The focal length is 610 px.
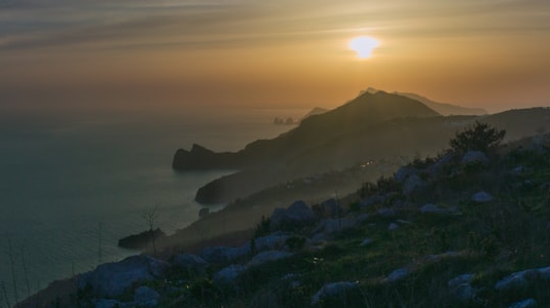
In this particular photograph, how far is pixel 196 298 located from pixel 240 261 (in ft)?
10.3

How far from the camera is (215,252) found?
13.7 meters

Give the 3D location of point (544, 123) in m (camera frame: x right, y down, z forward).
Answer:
(21.50, -2.41, 47.75)

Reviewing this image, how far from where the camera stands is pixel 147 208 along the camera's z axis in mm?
42059

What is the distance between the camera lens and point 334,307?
7.83 metres

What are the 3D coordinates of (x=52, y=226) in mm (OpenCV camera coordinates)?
(-12725, 4166, 35525)

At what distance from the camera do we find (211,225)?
29.5 m

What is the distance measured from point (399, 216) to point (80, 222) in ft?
89.8

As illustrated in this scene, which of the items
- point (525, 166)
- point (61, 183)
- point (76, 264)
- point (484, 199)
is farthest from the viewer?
point (61, 183)

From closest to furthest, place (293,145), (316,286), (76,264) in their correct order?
(316,286) → (76,264) → (293,145)

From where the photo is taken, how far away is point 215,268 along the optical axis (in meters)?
12.3

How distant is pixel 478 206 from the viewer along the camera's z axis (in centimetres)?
1291

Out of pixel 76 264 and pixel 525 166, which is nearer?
pixel 525 166

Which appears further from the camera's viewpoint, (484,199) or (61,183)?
(61,183)

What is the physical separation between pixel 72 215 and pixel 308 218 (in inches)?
1040

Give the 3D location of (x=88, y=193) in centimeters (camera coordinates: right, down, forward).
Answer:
(-1462, 312, 4860)

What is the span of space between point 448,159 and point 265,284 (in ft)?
34.1

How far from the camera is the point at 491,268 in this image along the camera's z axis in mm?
7875

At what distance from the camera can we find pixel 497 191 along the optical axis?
14.1m

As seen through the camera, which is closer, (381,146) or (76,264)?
(76,264)

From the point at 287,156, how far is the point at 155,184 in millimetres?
14712

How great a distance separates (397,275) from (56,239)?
26.7 metres

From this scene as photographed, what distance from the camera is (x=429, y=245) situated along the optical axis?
1058 cm
